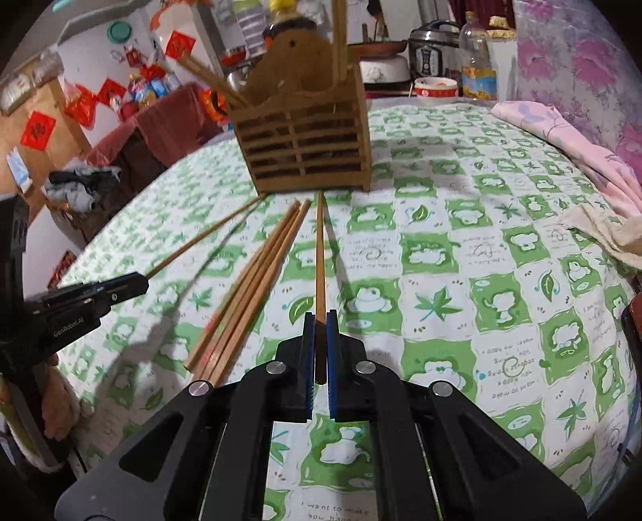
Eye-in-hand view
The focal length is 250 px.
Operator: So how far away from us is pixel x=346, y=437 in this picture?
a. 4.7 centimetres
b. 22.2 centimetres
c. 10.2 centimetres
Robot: c. 10.2 centimetres
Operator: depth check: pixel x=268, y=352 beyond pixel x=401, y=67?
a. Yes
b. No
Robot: b. No
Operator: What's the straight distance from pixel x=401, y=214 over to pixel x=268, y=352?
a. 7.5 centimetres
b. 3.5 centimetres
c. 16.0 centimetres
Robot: c. 16.0 centimetres
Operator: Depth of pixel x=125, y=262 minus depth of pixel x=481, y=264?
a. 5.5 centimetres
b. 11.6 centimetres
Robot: b. 11.6 centimetres
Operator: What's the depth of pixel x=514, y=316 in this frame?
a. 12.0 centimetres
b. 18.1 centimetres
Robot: a. 12.0 centimetres
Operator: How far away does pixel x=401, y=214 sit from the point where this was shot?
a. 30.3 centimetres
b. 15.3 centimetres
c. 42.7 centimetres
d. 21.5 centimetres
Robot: d. 21.5 centimetres
